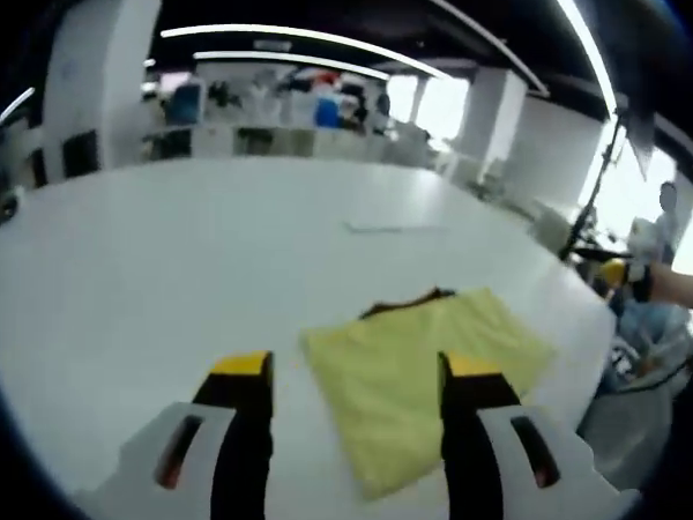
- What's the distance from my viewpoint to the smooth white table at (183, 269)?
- Estimated at 32.6 cm.
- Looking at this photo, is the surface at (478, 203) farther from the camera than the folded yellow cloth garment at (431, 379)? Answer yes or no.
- yes
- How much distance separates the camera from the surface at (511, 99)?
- That's 295.9 cm.
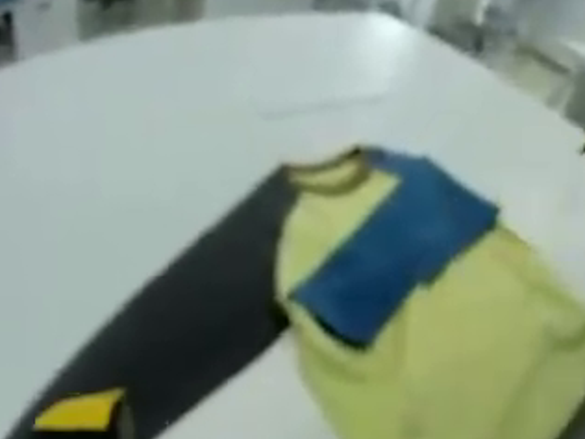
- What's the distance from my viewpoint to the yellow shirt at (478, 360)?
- Estimated at 32.3 cm.
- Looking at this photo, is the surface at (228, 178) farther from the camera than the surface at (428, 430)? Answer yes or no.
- yes
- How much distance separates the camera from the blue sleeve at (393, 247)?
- That's 42.0 cm.
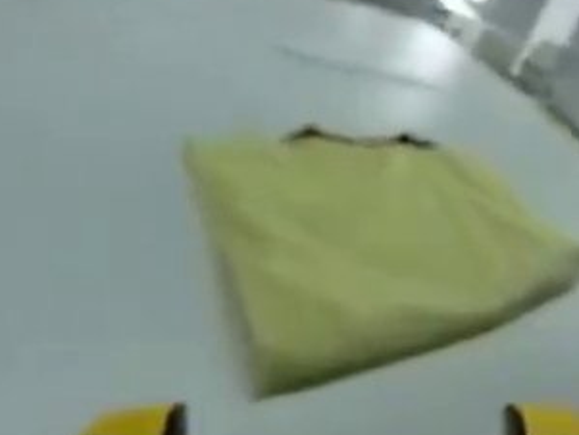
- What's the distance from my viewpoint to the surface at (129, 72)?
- Estimated at 39.2 cm.
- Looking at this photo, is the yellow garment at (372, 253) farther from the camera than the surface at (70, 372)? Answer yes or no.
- yes
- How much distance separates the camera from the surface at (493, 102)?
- That's 72.7 cm.
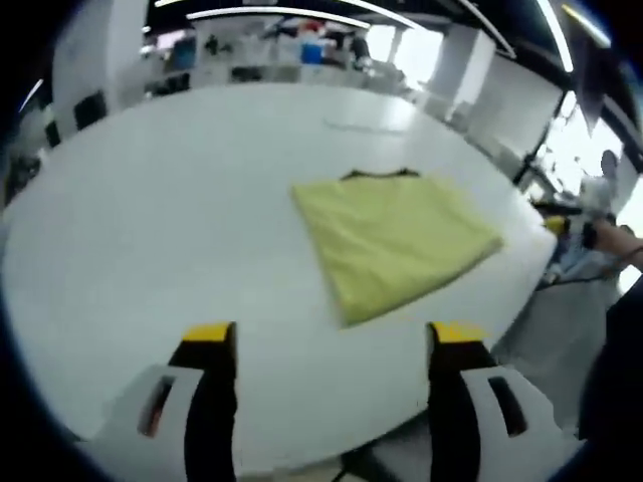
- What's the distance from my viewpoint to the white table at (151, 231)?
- Estimated at 20.9 cm.
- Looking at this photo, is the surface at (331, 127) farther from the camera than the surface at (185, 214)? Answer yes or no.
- yes
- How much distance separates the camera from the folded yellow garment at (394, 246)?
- That's 26.3 cm.
